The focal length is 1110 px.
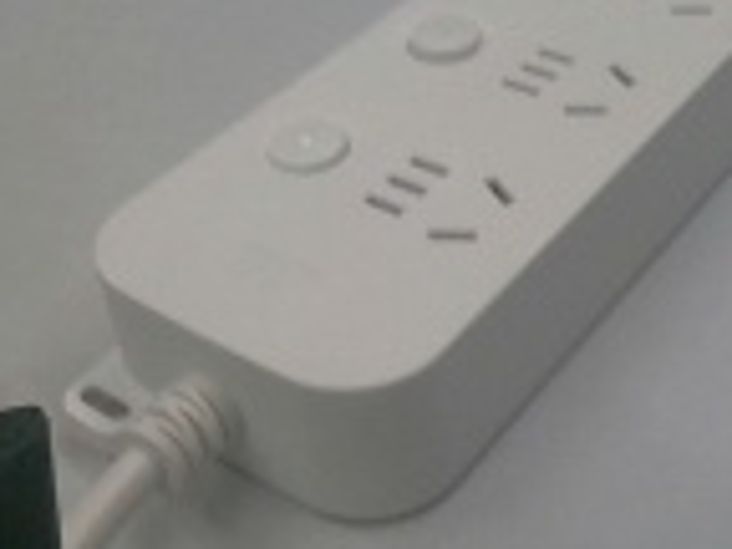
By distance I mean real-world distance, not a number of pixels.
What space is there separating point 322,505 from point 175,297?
0.040m

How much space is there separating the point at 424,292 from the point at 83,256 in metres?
0.093

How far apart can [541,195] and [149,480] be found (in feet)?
0.259

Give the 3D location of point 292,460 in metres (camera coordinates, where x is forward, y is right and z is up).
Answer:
(0.172, -0.011, -0.029)

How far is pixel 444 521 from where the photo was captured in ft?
0.576

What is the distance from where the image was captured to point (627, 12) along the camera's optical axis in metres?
0.229

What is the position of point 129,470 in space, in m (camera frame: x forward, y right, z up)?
(0.162, -0.035, -0.029)

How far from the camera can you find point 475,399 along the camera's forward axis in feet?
0.571

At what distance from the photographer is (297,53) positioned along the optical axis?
0.289 m

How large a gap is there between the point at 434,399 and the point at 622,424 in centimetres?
4.2

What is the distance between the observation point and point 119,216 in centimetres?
19.1

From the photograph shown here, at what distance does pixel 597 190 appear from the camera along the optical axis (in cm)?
18.6

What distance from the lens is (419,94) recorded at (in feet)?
0.699

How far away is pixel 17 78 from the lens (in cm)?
29.1

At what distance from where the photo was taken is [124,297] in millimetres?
177

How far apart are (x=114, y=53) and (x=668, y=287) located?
0.161 meters

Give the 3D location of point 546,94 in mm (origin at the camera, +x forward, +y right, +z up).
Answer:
(209, 34, 33)
